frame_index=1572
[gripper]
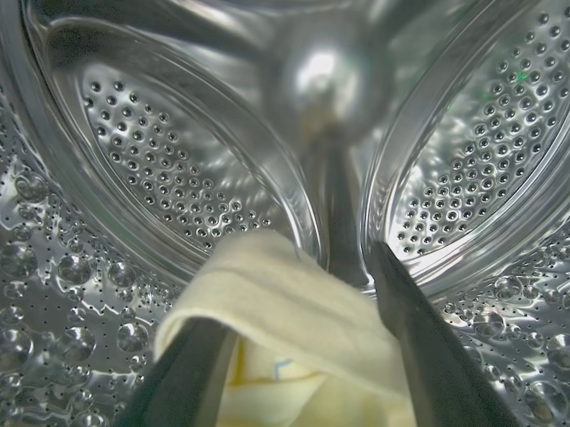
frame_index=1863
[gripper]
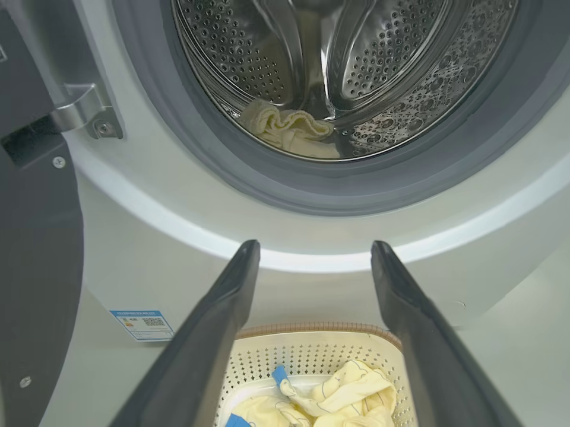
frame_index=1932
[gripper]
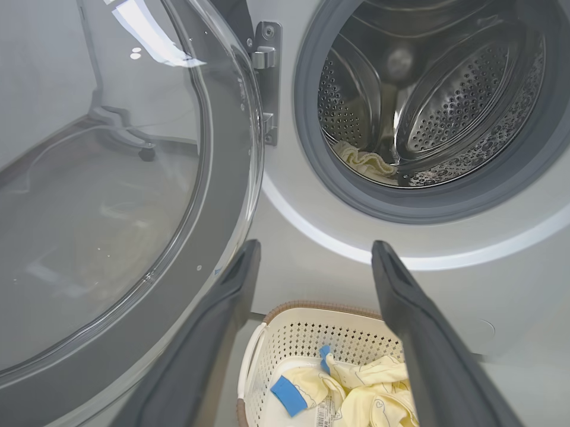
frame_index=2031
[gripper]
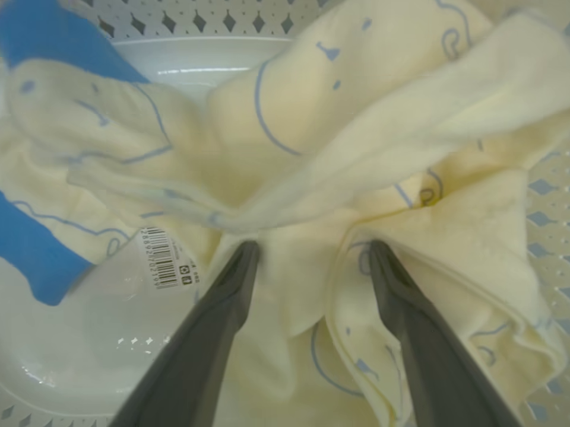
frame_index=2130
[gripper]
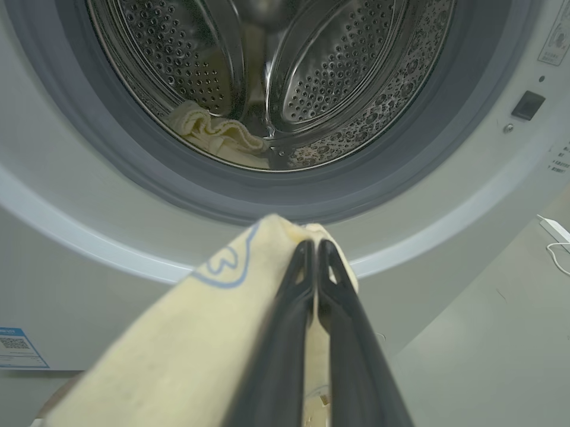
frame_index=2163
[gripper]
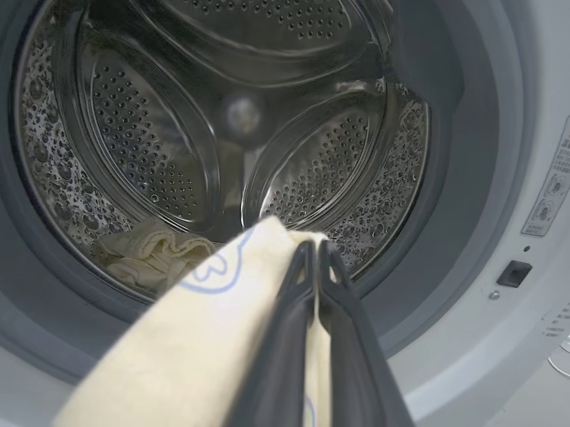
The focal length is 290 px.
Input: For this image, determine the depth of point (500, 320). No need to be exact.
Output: ~0.22 metres
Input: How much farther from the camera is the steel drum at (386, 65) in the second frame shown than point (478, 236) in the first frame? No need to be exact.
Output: 0.24 metres
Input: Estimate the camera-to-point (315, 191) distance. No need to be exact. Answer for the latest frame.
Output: ~0.53 metres
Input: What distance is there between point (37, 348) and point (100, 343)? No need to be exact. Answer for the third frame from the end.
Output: ~0.04 metres
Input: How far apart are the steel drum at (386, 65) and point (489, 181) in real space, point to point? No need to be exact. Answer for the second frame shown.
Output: ~0.34 metres
